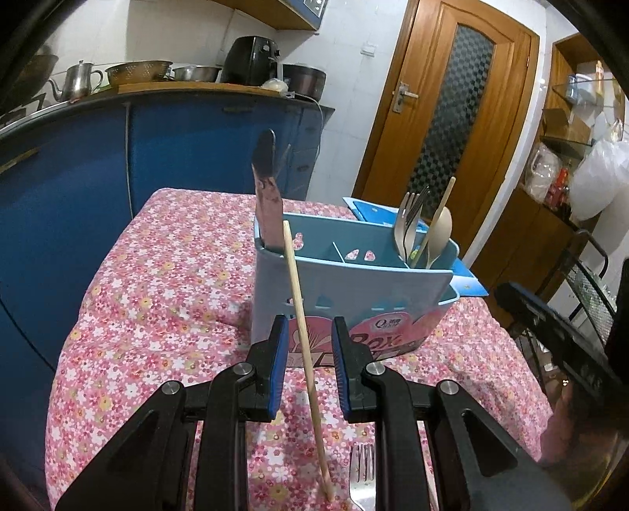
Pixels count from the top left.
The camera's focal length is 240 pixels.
the pink floral tablecloth at <165, 299> to the light blue utensil holder at <353, 286> straight line (centimetres) ... 18
the knife at <267, 197> observed depth (centimetres) ... 11
nearest to cam (the spot at <455, 128>|the spot at <307, 395>) ... spot at <307, 395>
